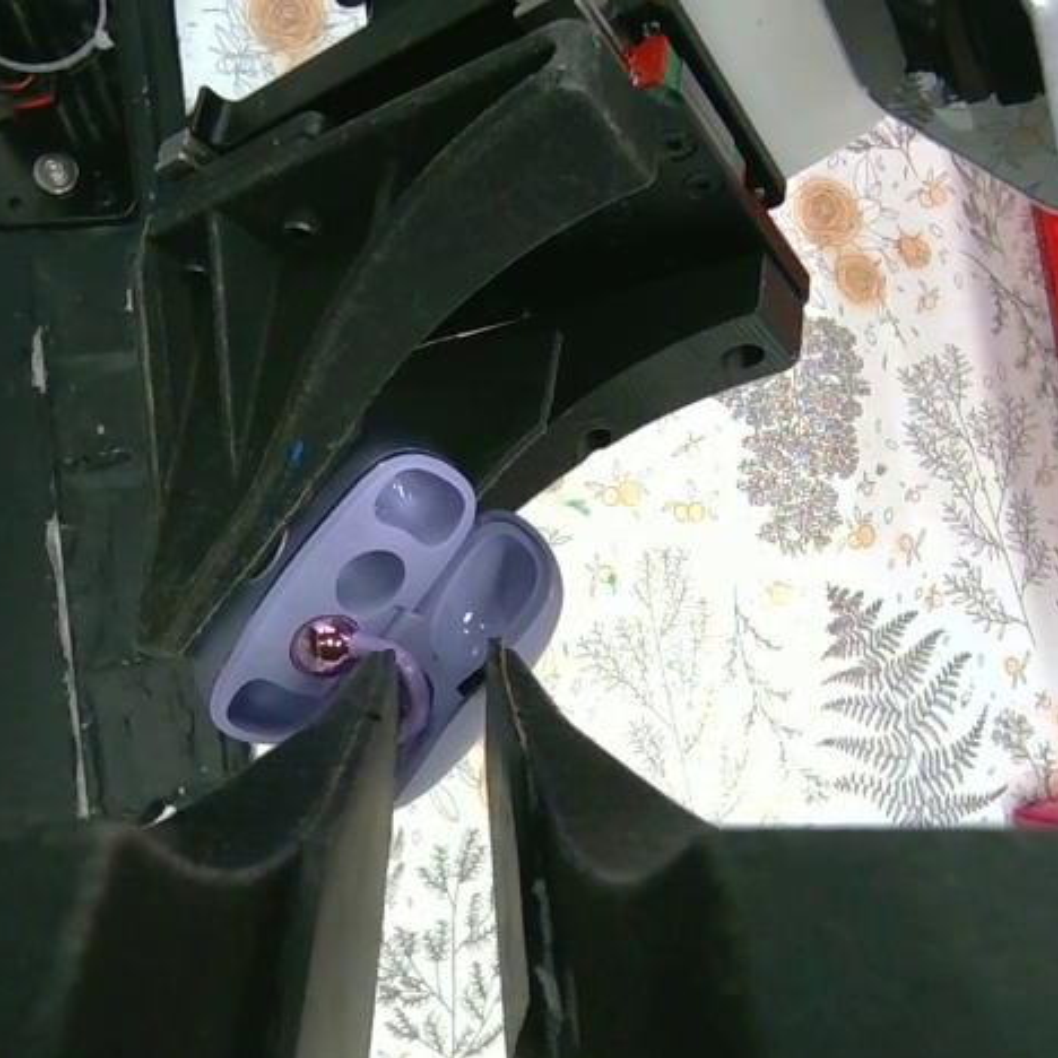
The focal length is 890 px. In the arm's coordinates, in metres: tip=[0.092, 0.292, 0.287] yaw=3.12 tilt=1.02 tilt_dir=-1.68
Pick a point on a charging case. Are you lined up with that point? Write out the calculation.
Charging case: at (394, 548)
Where the gripper would land if it went straight down: (432, 667)
Gap right in the picture ≈ -0.008 m
Gap up in the picture ≈ 0.020 m
Picture right, in the arm's axes = (cos(yaw), sin(yaw)) = (cos(3.12), sin(3.12)) = (-1.000, 0.022)
Picture up, in the arm's axes = (-sin(yaw), cos(yaw)) = (-0.022, -1.000)
Move = gap right × picture right + gap up × picture up = -0.008 × (-1.000, 0.022) + 0.020 × (-0.022, -1.000) = (0.008, -0.020) m
Goal = tip + move = (0.092, 0.292) + (0.008, -0.020) = (0.100, 0.272) m
Length of the move = √(0.008² + (-0.020)²) = 0.022 m
Lined up (within 0.02 m)? 0.022 ≥ 0.02, so no
